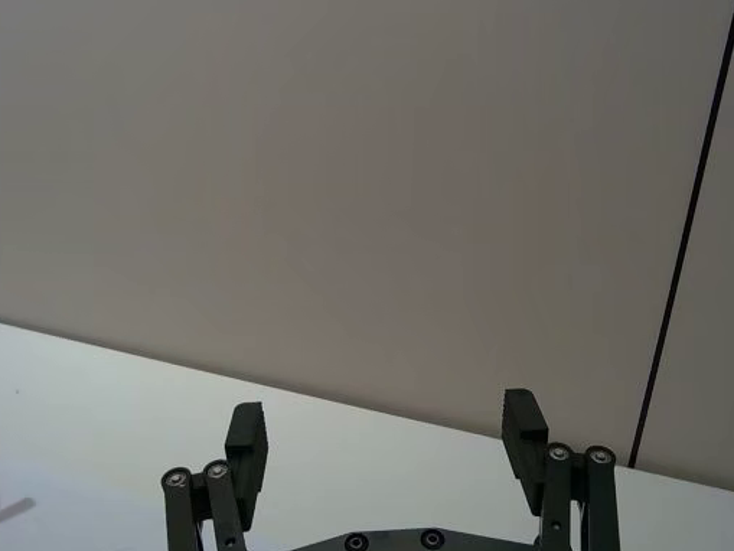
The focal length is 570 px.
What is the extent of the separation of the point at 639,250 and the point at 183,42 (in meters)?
0.352

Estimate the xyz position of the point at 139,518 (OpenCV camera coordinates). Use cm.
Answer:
(-15.1, 16.2, 37.8)

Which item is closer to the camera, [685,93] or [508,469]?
[685,93]

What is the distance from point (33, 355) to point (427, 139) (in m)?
0.437

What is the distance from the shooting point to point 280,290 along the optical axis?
0.477 m

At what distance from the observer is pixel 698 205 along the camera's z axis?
338mm

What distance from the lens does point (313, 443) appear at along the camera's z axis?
45.0cm

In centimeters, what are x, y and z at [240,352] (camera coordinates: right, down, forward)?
(-11.6, 7.0, 52.0)

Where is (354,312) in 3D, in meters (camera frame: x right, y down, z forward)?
(-0.010, 0.030, 0.460)

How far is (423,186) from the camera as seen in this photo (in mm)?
397

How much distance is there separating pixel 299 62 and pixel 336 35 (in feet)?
0.112

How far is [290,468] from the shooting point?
16.75 inches

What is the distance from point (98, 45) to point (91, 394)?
0.293 meters

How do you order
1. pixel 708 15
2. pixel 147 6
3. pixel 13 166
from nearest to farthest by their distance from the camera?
1. pixel 708 15
2. pixel 147 6
3. pixel 13 166

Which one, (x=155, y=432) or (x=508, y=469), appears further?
(x=155, y=432)

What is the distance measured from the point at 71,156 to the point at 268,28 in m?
0.232

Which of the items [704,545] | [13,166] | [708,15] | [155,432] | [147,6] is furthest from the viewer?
[13,166]

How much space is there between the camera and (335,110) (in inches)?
15.64

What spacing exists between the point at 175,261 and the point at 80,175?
4.55 inches

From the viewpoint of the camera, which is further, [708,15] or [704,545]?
[704,545]

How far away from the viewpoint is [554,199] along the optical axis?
1.209 ft

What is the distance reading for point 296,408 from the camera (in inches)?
19.25

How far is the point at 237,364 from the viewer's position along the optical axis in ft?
1.727
